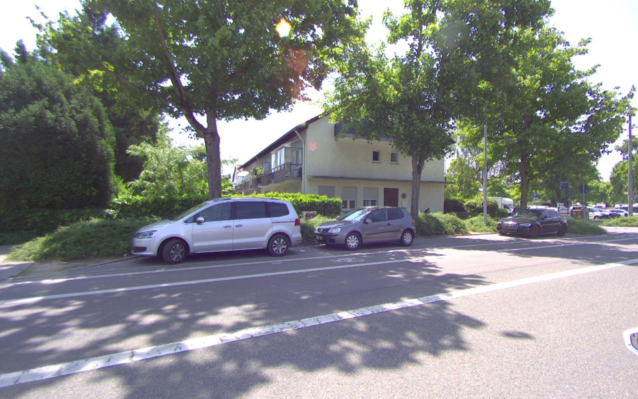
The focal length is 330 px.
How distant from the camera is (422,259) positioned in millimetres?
8744

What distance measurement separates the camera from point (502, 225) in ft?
57.2

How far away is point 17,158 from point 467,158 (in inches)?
1228

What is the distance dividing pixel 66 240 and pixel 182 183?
689 cm

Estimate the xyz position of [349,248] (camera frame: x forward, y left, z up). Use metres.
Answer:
(11.13, -1.04, -1.60)

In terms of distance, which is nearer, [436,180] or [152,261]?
[152,261]

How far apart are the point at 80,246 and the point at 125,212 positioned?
4.66m

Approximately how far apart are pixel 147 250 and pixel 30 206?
7.42 m

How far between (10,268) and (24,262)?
54cm

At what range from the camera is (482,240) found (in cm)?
1435

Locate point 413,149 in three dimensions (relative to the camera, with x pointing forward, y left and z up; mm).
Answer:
(16414, -4744, 2397)

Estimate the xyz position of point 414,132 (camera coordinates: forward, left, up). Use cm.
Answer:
(1506, -440, 297)

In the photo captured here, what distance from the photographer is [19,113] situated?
10.9m

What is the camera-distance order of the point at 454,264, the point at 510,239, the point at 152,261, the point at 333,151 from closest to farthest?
the point at 454,264 < the point at 152,261 < the point at 510,239 < the point at 333,151

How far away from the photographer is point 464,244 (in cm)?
1256

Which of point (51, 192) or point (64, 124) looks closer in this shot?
point (64, 124)

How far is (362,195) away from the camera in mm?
24523

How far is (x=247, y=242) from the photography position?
9.45 m

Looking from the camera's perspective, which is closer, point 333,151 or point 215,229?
point 215,229

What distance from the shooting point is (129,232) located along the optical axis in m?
10.2

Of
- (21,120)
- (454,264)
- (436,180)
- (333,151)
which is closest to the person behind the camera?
(454,264)

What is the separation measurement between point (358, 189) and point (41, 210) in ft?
58.9

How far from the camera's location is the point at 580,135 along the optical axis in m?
18.7
